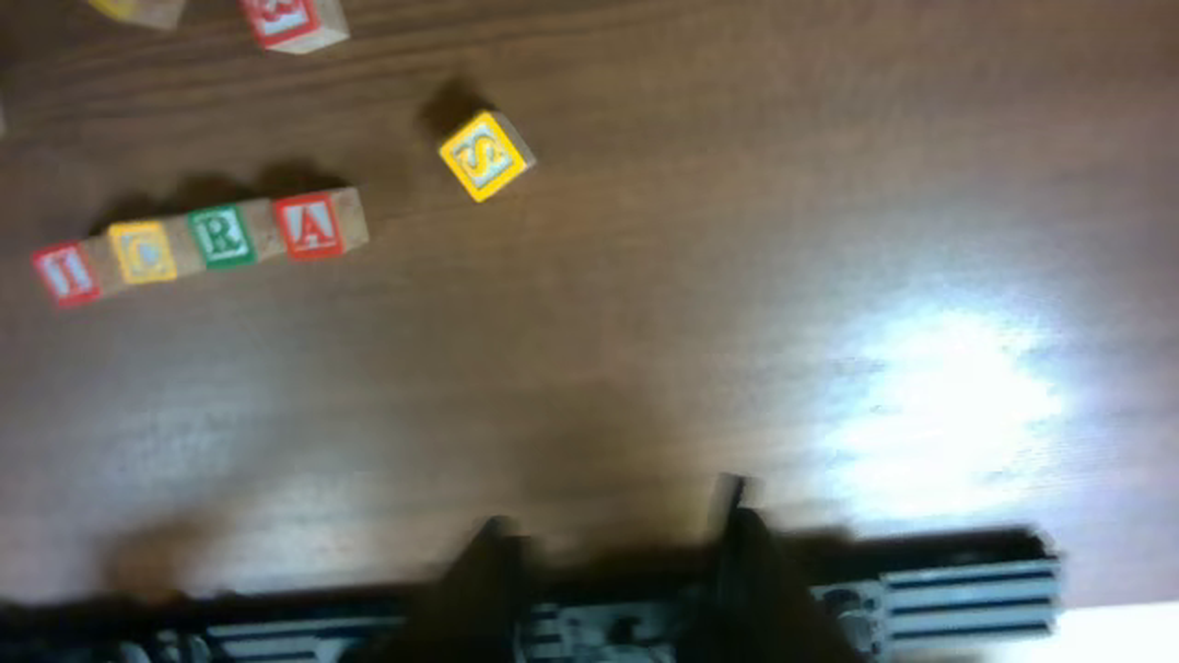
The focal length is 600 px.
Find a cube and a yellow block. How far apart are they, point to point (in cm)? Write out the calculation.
Cube: pixel (321, 218), depth ≈ 28.9 cm
Yellow block: pixel (140, 247), depth ≈ 30.3 cm
Difference in the image plane ≈ 10.0 cm
Depth difference = 30.3 - 28.9 = 1.4 cm
Total distance = √(difference in the image plane² + depth difference²) = √(10.0² + 1.4²) = 10.1 cm
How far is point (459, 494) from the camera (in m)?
0.378
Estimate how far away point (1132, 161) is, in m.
0.280
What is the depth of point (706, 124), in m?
0.289
